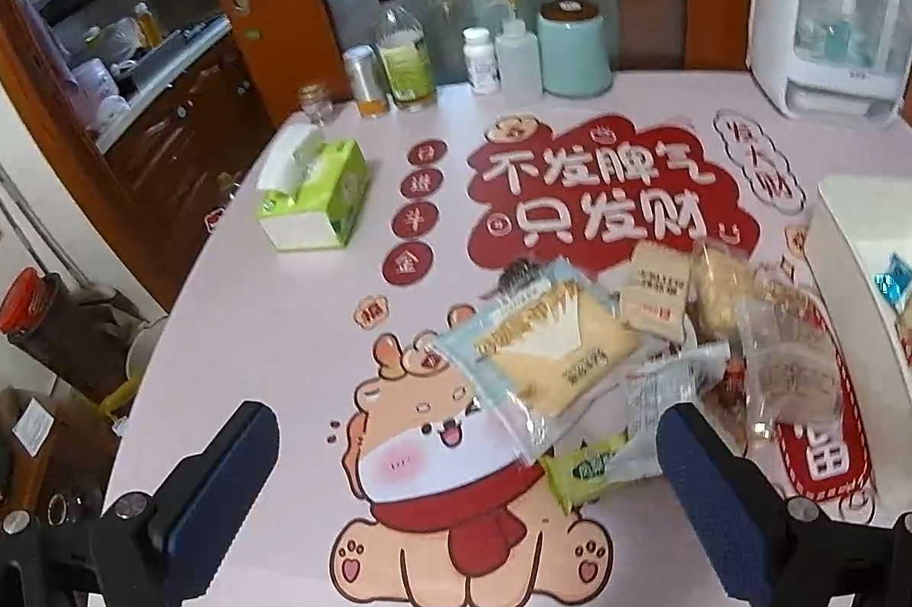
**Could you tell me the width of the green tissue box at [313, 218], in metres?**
0.087 metres or so.

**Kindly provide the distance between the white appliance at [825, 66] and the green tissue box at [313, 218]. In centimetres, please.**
The distance is about 71.2 centimetres.

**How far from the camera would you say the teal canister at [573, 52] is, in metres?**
Maybe 0.610 metres.

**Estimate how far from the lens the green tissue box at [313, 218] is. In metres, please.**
Estimated at 0.501 metres.

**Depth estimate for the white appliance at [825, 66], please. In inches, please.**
Estimated at 18.3 inches.

